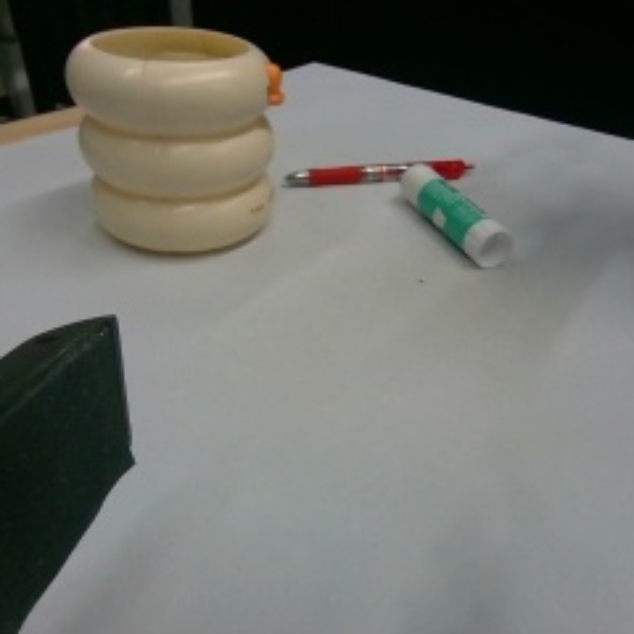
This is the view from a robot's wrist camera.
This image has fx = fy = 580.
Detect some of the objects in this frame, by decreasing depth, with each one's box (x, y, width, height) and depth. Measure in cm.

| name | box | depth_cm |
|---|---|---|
| red pen | [285, 158, 188, 30] | 43.3 |
| green white glue stick | [402, 164, 110, 105] | 35.7 |
| cream ribbed cup | [66, 26, 214, 228] | 27.3 |

